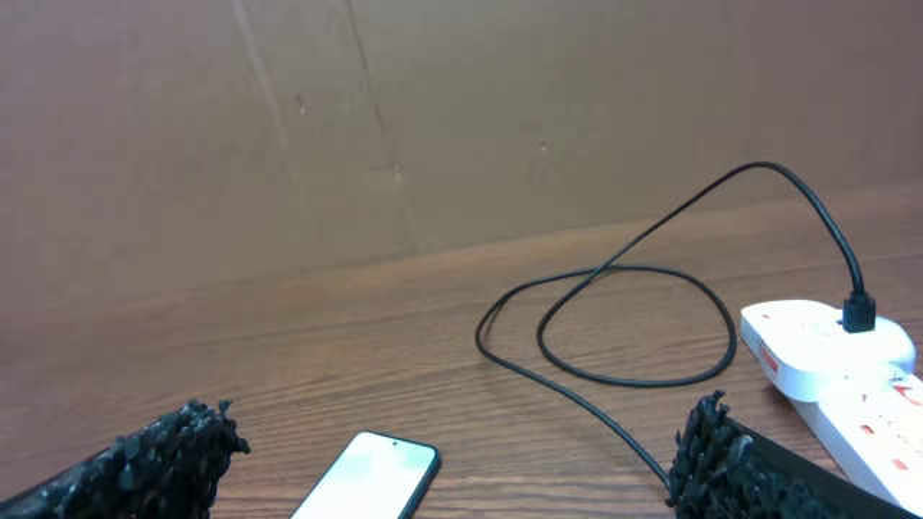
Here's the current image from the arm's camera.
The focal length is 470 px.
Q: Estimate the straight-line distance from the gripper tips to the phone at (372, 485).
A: 25.5 cm
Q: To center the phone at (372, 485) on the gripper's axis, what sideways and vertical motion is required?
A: 5.8 cm to the left / 19.8 cm down
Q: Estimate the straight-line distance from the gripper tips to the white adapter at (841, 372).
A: 27.1 cm
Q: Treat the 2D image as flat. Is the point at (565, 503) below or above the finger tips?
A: below
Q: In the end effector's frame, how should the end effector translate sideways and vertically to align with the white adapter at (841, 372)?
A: 21.3 cm to the right / 9.5 cm down
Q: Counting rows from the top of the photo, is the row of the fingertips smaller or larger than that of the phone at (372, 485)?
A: smaller
